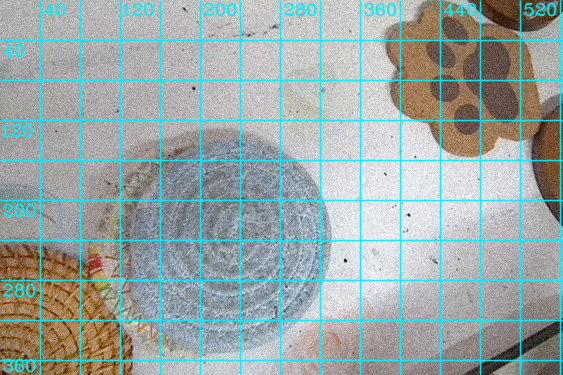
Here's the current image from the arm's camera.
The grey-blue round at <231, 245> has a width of 10.5 centimeters.
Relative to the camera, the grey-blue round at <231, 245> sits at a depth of 24.8 centimeters.
